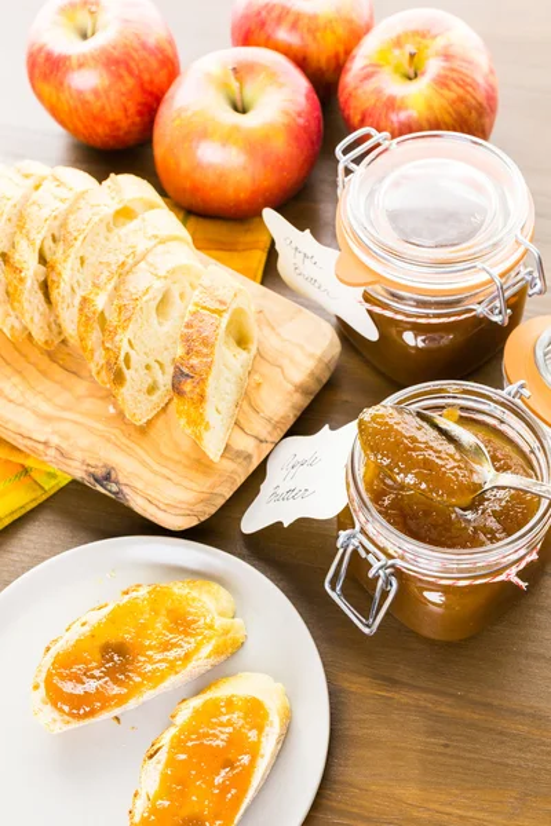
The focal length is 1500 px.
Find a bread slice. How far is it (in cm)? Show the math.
Location: (135, 651)
Endpoints: (33, 701), (232, 602)
Size in the image = √((232 − 33)² + (701 − 602)²) = 222 px
Actual size ≈ 8.8 cm
Depth = focal length × actual size ÷ size in the image = 1500 × 8.8 ÷ 222 = 59.5 cm
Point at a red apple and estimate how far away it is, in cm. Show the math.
Location: (237, 132)
Endpoints: (175, 200), (296, 68)
Size in the image = √((296 − 175)² + (200 − 68)²) = 179 px
Actual size ≈ 8.7 cm
Depth = focal length × actual size ÷ size in the image = 1500 × 8.7 ÷ 179 = 72.9 cm
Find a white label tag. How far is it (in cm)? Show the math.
Location: (317, 274)
Endpoints: (262, 214), (376, 339)
Size in the image = √((376 − 262)² + (339 − 214)²) = 169 px
Actual size ≈ 7.7 cm
Depth = focal length × actual size ÷ size in the image = 1500 × 7.7 ÷ 169 = 68.3 cm
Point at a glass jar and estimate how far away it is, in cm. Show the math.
Location: (435, 249)
Endpoints: (416, 134), (455, 376)
Size in the image = √((455 − 416)² + (376 − 134)²) = 245 px
Actual size ≈ 10.5 cm
Depth = focal length × actual size ÷ size in the image = 1500 × 10.5 ÷ 245 = 64.3 cm
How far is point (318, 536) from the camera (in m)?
0.65
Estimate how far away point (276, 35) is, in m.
0.76
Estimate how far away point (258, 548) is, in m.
0.65
